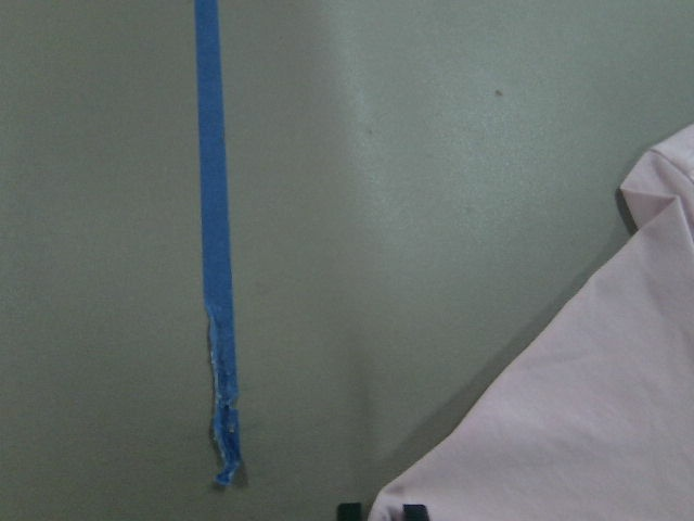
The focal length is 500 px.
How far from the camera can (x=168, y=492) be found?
0.519 feet

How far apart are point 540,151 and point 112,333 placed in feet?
0.59

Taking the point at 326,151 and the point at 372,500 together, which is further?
the point at 326,151

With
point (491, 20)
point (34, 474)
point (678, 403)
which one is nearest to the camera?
point (34, 474)

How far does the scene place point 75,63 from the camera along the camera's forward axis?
203 mm

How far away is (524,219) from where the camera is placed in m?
0.20

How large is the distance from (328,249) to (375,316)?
3.1cm

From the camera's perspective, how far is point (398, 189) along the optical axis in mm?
199

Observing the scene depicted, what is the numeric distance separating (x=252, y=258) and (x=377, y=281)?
1.85 inches

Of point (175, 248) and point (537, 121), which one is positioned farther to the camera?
point (537, 121)

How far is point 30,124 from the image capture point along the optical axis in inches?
7.59

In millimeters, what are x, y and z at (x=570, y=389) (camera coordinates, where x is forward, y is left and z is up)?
(180, -80, -45)

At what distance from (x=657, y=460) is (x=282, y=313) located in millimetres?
141

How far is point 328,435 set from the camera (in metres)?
0.17

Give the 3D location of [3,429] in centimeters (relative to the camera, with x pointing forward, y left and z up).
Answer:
(15.9, 10.9, -5.3)

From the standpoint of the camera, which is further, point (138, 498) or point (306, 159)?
point (306, 159)

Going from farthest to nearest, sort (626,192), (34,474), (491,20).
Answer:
(491,20) > (626,192) > (34,474)

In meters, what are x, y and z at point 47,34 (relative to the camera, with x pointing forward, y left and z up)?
(0.206, 0.123, 0.094)

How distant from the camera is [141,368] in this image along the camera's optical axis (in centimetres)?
16.9

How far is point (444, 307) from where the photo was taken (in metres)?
0.19

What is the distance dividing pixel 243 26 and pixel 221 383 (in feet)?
0.49

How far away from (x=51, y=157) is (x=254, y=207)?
7.8cm

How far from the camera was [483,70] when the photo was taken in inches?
8.68
